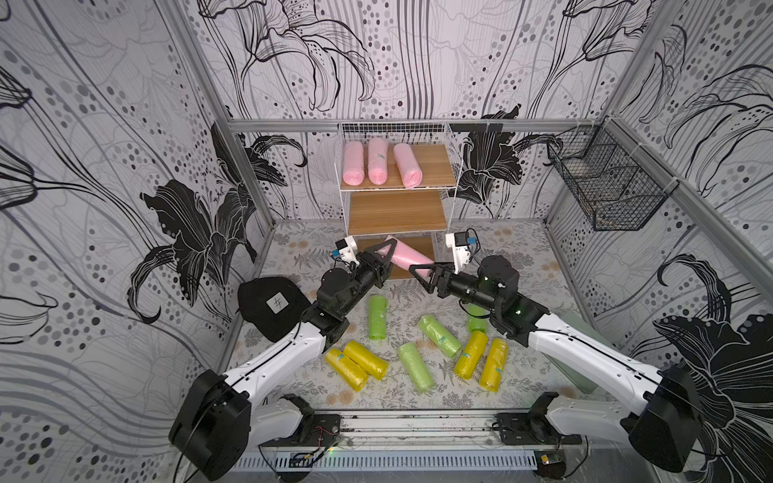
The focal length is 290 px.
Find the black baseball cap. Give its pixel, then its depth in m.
(264, 302), 0.915 m
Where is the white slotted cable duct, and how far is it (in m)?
(268, 462), 0.710 m
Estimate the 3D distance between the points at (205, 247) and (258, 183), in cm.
36.1
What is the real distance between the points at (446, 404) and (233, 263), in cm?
82.1
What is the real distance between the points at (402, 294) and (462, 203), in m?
0.47
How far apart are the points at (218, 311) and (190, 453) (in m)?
0.59
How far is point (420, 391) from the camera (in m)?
0.79
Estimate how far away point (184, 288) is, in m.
0.78
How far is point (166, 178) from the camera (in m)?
0.71
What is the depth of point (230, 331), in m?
0.99
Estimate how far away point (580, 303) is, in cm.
102.6
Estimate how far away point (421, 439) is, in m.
0.74
